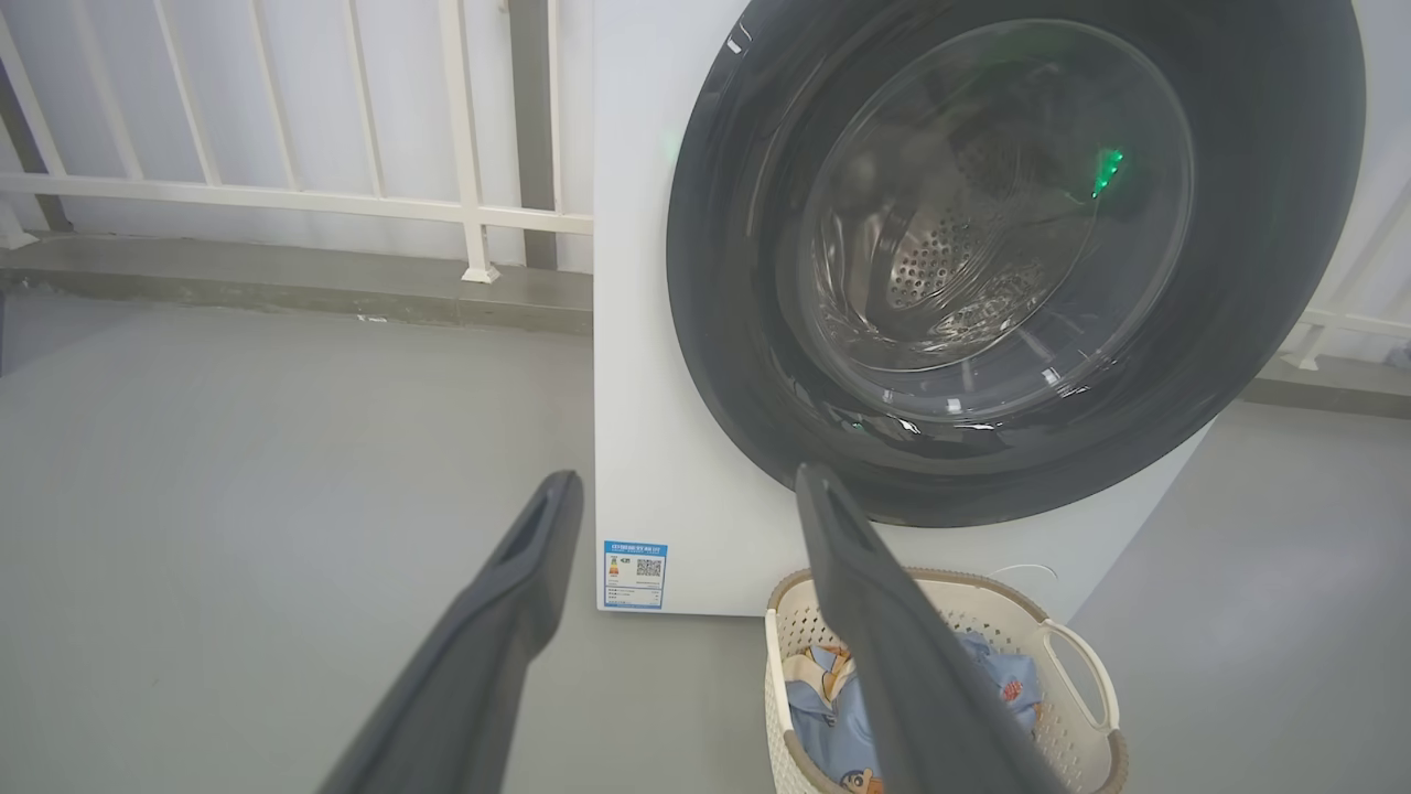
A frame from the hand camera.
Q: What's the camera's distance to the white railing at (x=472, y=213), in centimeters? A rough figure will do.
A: About 110 cm
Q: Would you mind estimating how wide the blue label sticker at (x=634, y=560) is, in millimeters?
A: About 60 mm
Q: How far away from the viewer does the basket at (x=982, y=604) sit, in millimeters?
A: About 541 mm
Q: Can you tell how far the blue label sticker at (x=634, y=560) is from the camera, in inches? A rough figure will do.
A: About 21 in
